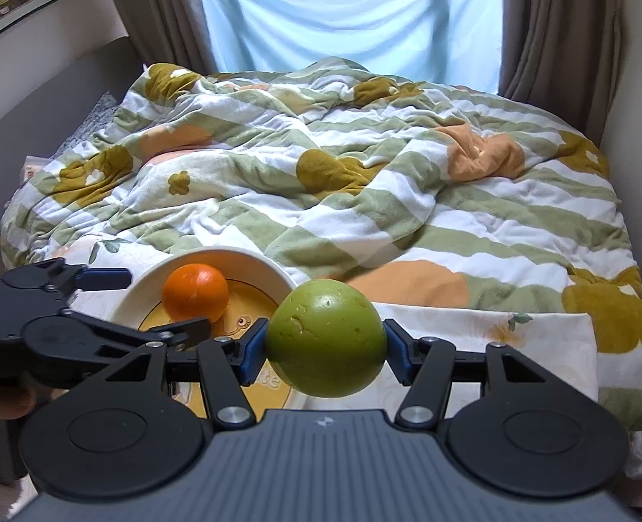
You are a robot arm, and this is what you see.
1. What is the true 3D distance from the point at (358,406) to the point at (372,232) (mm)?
302
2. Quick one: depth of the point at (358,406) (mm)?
199
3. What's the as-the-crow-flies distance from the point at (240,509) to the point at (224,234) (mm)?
554
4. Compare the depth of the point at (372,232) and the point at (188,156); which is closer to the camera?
point at (372,232)
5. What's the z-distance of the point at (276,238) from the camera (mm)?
508
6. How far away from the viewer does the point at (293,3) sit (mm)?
966
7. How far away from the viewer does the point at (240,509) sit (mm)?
34
